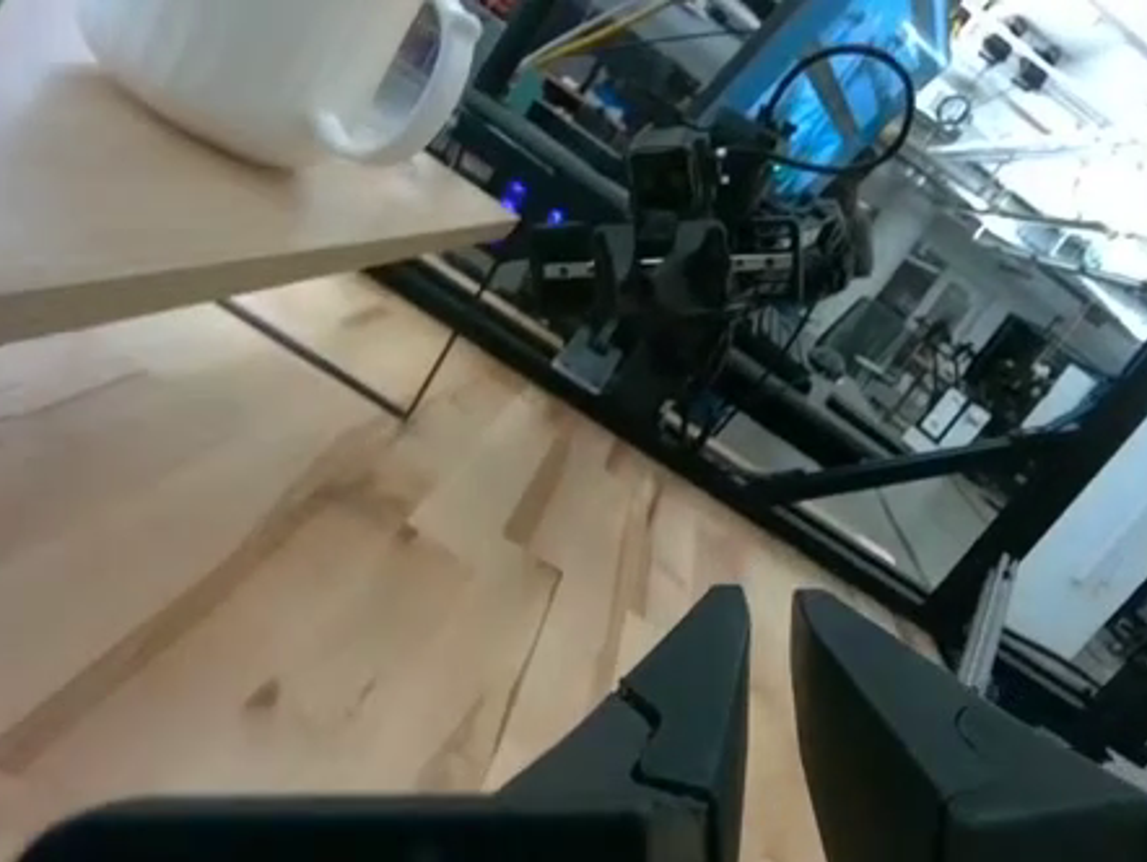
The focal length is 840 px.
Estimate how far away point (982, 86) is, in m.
4.18
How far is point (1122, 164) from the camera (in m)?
4.03
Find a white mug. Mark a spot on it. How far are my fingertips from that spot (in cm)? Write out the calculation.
Where the fingertips would meet: pixel (772, 623), depth ~ 11.0 cm
White mug: pixel (258, 68), depth ~ 26.4 cm
Ahead = object depth - fingertip depth = 26.4 - 11.0 = 15.4 cm
Right of the fingertips ~ -14.9 cm
Down from the fingertips ~ -14.8 cm
Straight-line distance = sqrt(ahead**2 + right**2 + down**2) = sqrt(15.4**2 + (-14.9)**2 + (-14.8)**2) = 26.0 cm
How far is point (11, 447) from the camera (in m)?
0.26
